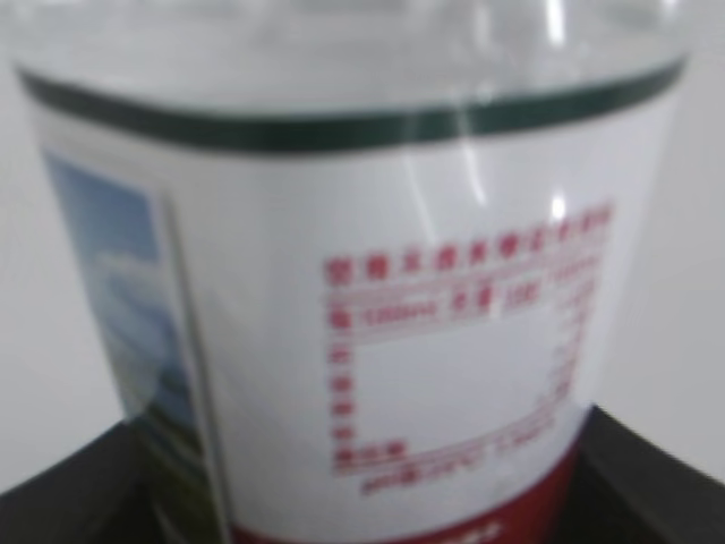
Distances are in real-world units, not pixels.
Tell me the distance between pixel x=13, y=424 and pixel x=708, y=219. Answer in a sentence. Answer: distance from pixel x=13, y=424 to pixel x=708, y=219 is roughly 43.6 centimeters
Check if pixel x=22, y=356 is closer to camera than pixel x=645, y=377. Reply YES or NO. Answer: NO
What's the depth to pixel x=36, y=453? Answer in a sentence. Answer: Seen from the camera, pixel x=36, y=453 lies at a depth of 35.5 centimeters.
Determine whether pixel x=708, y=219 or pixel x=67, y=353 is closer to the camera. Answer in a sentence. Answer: Between pixel x=708, y=219 and pixel x=67, y=353, the one that comes first in depth is pixel x=708, y=219.
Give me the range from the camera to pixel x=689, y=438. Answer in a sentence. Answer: The z-distance from the camera to pixel x=689, y=438 is 30.6 centimeters.
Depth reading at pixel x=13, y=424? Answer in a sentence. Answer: The estimated depth of pixel x=13, y=424 from the camera is 36.0 centimeters.
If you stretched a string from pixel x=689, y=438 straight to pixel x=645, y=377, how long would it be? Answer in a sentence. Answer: The Euclidean distance from pixel x=689, y=438 to pixel x=645, y=377 measures 3.9 centimeters.
